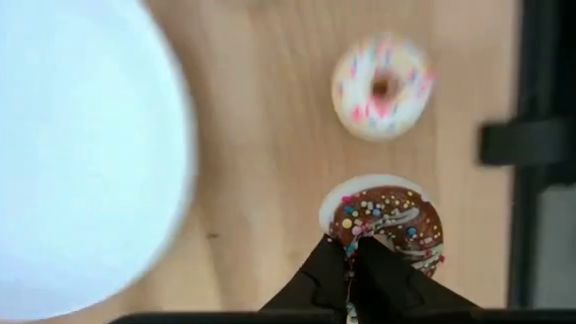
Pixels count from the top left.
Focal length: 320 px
What gripper opening do I need for the small white sprinkled donut at (382, 78) (cm)?

5.2

What distance separates the small white sprinkled donut at (382, 78) from the camera (cm)?

16.5

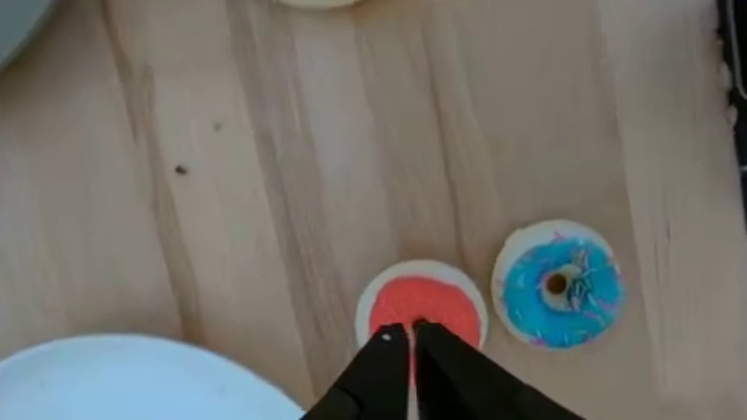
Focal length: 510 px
What gripper opening do I need for the blue sprinkled donut at (558, 278) (cm)?

4.7

What distance separates the white plate at (94, 391) from the camera (cm)?

20.5

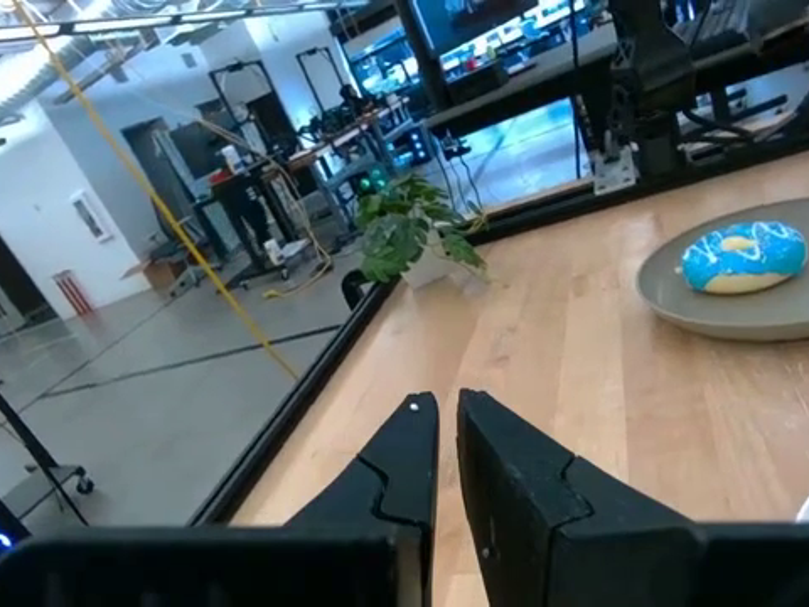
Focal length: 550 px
What gripper opening do I need for the small blue donut at (747, 255) (cm)?

5.3

What distance separates the small blue donut at (747, 255) from the camera (cm)?

39.6

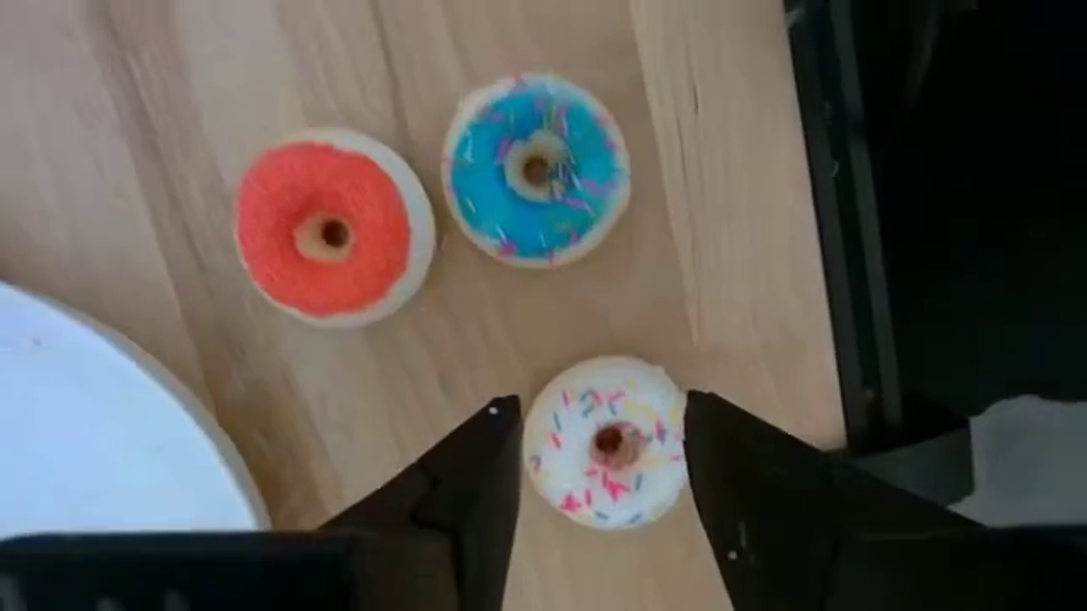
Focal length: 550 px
What distance separates the white plate at (119, 455) from the camera (cm)?

14.9

